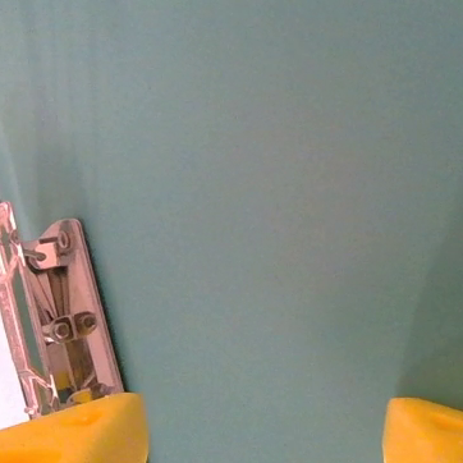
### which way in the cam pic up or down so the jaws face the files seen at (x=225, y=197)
up

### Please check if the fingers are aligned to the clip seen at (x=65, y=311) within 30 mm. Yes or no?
no

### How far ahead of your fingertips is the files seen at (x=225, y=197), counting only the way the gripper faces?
about 34 mm

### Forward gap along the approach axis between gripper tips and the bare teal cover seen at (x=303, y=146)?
about 24 mm

